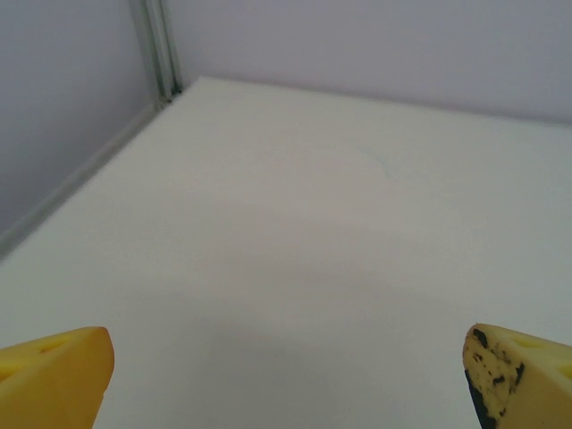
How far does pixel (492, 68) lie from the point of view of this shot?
Maybe 37.5 centimeters.
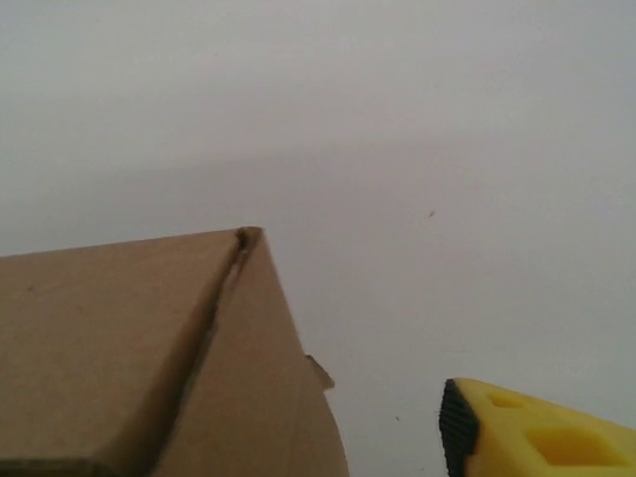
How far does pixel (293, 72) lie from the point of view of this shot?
Maybe 36.5 centimeters.
